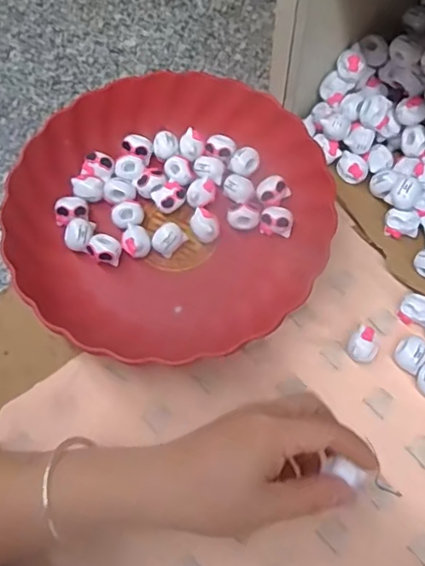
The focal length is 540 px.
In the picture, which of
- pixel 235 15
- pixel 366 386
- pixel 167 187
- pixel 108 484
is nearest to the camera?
pixel 108 484

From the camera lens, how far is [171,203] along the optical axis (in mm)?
433

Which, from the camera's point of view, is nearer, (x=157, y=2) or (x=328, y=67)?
(x=328, y=67)

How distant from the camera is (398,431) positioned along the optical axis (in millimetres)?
378

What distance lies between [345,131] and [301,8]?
104 millimetres

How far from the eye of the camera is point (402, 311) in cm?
40.1

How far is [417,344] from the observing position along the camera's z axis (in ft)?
1.260

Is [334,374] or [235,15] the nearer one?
[334,374]

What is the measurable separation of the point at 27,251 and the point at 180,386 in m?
0.155

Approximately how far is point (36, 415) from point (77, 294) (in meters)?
0.093

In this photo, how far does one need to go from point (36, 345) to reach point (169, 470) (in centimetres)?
17.3

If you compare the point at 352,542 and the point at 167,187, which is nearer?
the point at 352,542

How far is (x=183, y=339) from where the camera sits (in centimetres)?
40.3

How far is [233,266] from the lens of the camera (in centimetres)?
42.3

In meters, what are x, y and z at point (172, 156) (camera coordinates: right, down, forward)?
(-0.033, -0.105, 0.452)

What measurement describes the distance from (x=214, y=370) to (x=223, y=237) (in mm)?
107

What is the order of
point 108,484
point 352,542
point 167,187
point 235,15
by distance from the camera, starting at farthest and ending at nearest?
point 235,15
point 167,187
point 352,542
point 108,484

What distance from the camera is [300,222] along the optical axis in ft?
1.380

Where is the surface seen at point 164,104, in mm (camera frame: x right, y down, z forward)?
(-41, -153, 466)

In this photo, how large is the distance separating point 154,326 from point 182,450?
0.418 ft

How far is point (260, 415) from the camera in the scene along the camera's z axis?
1.020 ft

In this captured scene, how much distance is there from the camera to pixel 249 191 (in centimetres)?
44.1

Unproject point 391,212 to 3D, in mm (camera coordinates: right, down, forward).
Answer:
(138, -55, 413)
